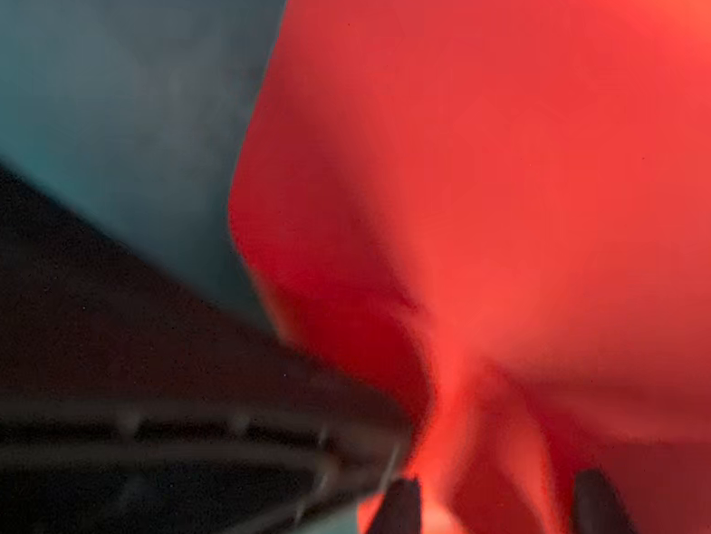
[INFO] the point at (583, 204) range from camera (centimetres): 8.6
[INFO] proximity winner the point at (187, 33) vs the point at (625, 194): point at (625, 194)
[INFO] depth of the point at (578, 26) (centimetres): 8.1
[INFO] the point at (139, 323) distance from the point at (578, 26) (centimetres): 7.2
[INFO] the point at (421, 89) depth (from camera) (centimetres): 10.0
